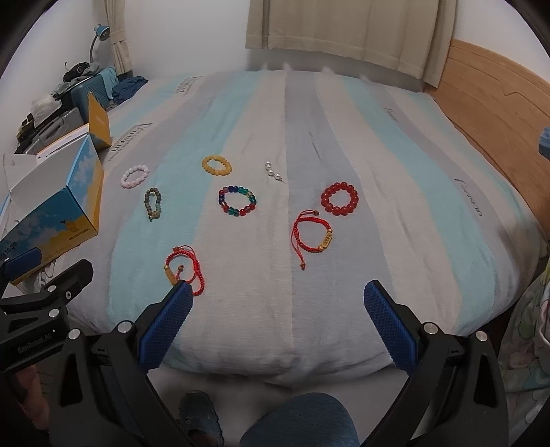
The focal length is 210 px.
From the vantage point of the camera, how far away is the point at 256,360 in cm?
20.9

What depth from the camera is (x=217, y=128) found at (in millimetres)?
530

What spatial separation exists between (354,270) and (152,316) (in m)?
0.26

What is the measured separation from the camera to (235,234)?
11.81 inches

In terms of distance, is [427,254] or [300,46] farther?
[300,46]

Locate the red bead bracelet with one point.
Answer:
[340,198]

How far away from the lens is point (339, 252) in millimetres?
292

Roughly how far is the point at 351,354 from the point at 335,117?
2.223ft

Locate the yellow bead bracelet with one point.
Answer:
(216, 165)

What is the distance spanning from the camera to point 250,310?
23.4 centimetres

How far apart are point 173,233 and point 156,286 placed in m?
0.09

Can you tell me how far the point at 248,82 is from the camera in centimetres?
85.9

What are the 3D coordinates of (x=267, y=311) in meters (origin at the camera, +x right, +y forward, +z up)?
(-0.016, 0.235, -0.103)

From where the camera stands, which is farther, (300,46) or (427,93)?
(427,93)

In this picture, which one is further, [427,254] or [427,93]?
[427,93]

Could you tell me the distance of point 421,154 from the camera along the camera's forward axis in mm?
511

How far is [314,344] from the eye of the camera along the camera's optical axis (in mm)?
220

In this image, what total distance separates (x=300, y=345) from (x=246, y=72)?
49.22 inches

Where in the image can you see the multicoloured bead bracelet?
[237,201]

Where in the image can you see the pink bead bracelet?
(135, 176)

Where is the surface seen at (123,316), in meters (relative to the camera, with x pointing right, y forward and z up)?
(-0.218, 0.213, -0.127)
